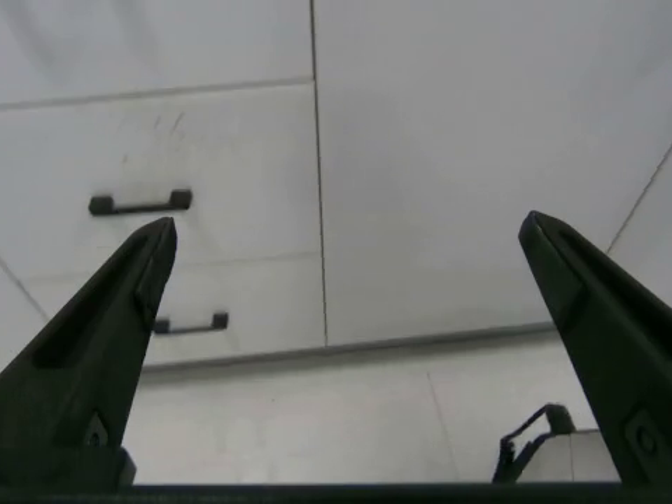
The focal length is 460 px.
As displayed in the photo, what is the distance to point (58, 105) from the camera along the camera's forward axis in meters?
0.390

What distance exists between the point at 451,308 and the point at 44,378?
2.074ft

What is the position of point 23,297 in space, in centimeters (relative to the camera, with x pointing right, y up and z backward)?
(-39.3, -5.7, -55.3)

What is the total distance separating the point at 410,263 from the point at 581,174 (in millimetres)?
217

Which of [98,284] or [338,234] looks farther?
[338,234]

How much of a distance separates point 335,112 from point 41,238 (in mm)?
351

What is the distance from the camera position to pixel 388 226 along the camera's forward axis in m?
0.535

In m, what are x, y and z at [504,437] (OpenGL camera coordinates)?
(0.254, -0.281, -0.691)

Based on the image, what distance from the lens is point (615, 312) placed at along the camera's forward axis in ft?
0.317

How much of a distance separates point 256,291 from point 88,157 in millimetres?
250

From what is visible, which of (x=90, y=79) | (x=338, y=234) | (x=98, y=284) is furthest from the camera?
(x=338, y=234)

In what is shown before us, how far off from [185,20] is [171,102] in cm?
7.2

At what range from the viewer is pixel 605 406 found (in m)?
0.097

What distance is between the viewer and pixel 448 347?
806mm

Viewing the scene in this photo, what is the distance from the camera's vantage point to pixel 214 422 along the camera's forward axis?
27.96 inches

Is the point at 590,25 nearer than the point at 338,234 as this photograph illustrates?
Yes

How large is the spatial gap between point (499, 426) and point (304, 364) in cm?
32.5

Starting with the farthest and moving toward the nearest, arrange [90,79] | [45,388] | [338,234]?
[338,234] → [90,79] → [45,388]

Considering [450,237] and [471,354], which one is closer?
[450,237]

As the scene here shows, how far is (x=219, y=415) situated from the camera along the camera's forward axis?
718mm

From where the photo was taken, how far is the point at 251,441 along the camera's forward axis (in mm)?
692

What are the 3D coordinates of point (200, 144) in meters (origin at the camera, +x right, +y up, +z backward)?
(-0.129, 0.102, -0.430)

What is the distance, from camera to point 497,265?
2.002 feet
